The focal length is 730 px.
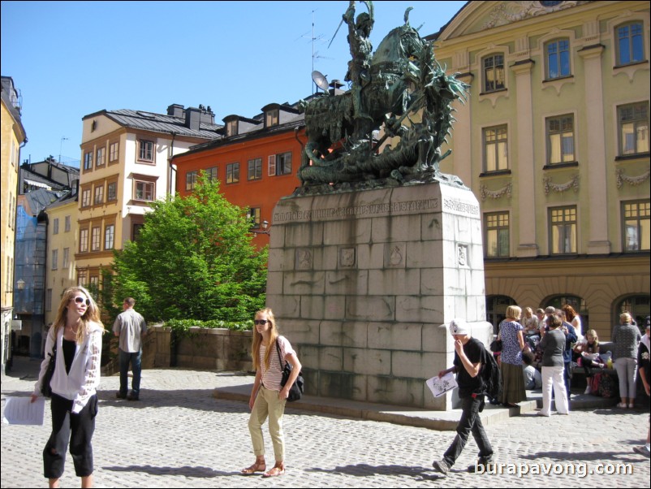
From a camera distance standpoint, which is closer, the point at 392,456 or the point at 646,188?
the point at 392,456

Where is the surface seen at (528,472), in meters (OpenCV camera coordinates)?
(1.98, 2.21, 7.11)

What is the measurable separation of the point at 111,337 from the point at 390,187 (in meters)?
15.5

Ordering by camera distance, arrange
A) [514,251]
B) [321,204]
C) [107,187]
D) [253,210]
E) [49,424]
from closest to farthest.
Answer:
[49,424], [321,204], [514,251], [253,210], [107,187]

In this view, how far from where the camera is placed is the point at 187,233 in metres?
26.5

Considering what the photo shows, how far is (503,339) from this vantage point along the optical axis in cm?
1120

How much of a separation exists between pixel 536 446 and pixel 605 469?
135 cm

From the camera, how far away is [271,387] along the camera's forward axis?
23.8 feet

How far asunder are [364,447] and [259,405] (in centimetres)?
168

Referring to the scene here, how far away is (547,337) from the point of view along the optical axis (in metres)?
11.2

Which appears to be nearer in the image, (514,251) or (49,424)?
(49,424)

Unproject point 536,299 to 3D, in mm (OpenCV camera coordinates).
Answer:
(7815, 2033, 27109)

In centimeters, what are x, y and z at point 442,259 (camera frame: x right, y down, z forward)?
(171, 22, 1065)

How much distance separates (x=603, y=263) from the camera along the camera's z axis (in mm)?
25344

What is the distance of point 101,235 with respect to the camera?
4894cm

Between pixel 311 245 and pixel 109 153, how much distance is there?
128ft

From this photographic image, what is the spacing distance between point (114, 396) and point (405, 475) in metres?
7.52

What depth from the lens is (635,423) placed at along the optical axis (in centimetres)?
1019

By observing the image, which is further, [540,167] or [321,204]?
[540,167]

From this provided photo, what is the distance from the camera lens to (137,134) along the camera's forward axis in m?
47.2

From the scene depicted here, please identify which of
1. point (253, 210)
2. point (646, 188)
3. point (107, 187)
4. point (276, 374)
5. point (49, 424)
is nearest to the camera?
point (276, 374)

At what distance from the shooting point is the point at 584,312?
25828 millimetres

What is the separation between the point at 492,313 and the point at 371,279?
17.9 metres
